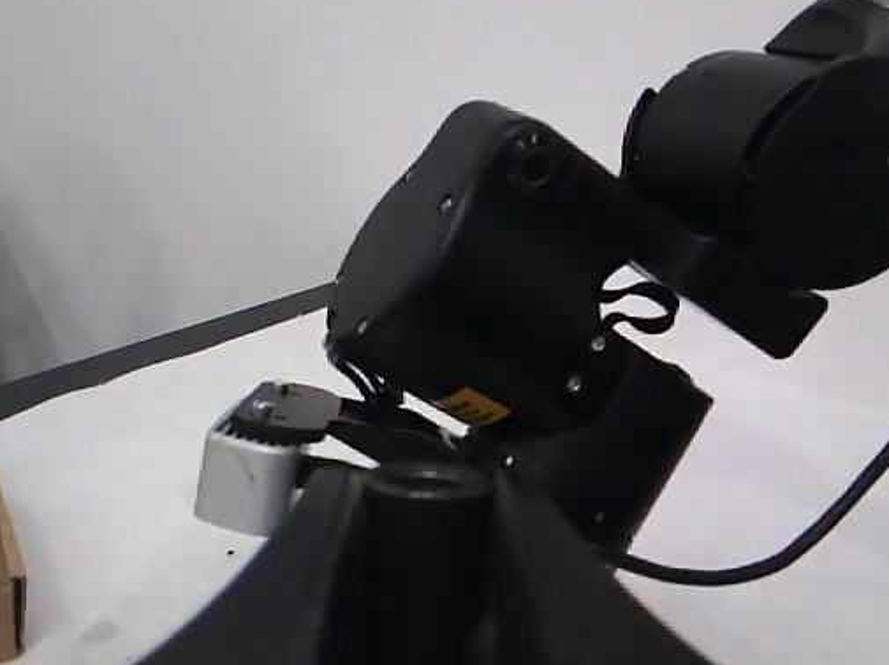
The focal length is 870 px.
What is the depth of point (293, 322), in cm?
82.8
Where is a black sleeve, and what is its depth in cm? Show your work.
Pixel: (418, 625)
Endpoints: (362, 609), (487, 615)
Size in the image = √((487 − 362)² + (615 − 609)²) = 125 px
Actual size ≈ 1.5 cm
Depth = focal length × actual size / size in the image = 870 × 1.5 / 125 = 10.4 cm
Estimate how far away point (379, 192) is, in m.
0.95
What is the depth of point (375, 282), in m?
0.24
